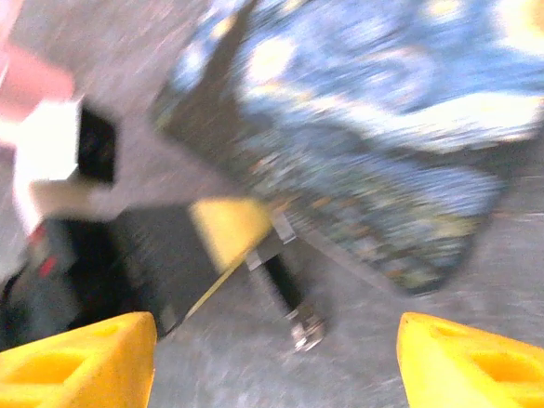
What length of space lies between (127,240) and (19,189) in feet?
0.181

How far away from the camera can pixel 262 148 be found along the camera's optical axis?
0.535 feet

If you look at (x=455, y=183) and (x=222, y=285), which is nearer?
(x=455, y=183)

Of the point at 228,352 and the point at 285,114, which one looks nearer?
the point at 285,114

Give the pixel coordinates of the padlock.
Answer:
(280, 285)

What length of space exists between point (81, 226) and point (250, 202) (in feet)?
0.258

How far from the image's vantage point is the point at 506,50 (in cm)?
12.3

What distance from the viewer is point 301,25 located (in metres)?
0.166

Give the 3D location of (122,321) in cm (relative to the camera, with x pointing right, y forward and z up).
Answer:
(-3.5, 8.6, -2.7)

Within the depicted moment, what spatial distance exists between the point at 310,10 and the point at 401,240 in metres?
0.113

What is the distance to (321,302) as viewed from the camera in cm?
21.3

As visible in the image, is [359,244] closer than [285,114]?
Yes

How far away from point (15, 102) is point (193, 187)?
20.4cm

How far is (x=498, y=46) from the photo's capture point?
0.125 m

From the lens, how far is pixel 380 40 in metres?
0.146

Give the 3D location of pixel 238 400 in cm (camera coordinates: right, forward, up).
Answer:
(-2.1, 22.6, -12.1)

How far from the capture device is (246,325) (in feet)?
0.765

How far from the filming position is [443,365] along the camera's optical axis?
0.070 metres
